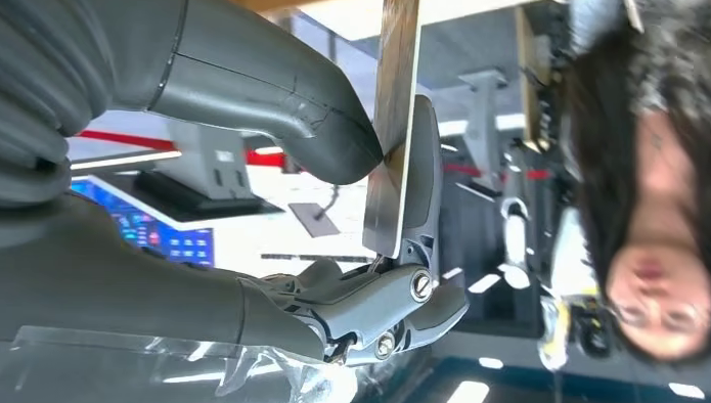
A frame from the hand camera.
### How far does the camera sit from the point at (x=543, y=261)? A rough figure will do.
191 centimetres

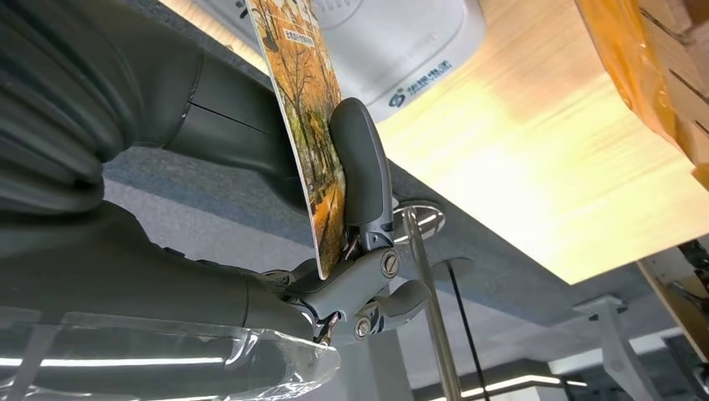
### How far does the camera sit from the point at (x=337, y=20)? A rough figure will do.
15 centimetres

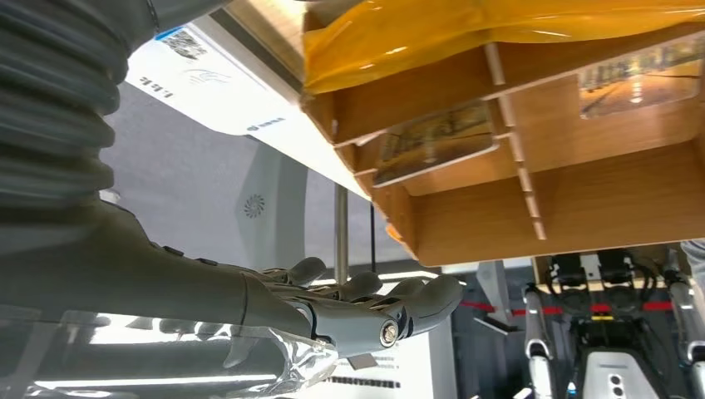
### How far does the camera sit from the point at (x=278, y=261)? A rough figure will do.
132 centimetres

